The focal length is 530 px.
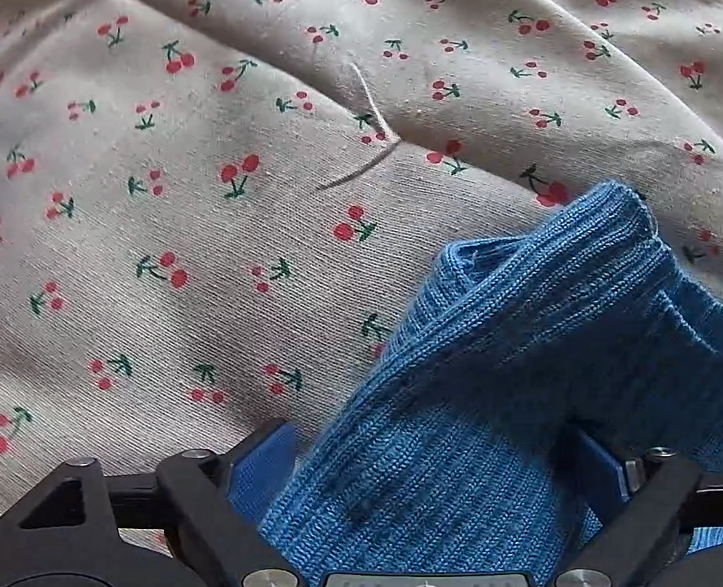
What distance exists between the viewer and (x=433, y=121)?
18.4 cm

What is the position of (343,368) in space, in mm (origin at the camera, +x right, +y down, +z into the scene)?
(-5, 21, 152)

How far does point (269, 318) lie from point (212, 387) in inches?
1.06

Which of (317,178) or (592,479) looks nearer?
(592,479)

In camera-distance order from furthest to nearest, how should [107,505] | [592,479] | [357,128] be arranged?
1. [357,128]
2. [592,479]
3. [107,505]

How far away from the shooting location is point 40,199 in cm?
16.4

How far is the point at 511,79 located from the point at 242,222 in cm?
11.3

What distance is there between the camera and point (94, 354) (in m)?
0.149

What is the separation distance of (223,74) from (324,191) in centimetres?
6.9

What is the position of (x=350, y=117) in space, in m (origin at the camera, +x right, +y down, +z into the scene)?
(-0.005, -0.064, 0.187)

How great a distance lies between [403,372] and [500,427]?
0.024m

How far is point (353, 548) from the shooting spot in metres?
0.101

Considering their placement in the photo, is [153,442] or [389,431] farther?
[153,442]

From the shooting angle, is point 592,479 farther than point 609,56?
No

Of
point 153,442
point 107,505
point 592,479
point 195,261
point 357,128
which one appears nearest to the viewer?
point 107,505

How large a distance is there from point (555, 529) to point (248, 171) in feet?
0.472

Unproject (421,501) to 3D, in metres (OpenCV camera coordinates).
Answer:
(0.011, 0.042, 0.101)

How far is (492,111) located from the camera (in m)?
0.179

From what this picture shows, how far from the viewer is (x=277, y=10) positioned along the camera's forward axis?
19.9 cm

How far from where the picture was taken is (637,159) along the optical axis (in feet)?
0.531

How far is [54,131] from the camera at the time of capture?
174mm

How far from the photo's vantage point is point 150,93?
18.6cm

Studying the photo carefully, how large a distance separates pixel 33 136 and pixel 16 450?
11.6 centimetres
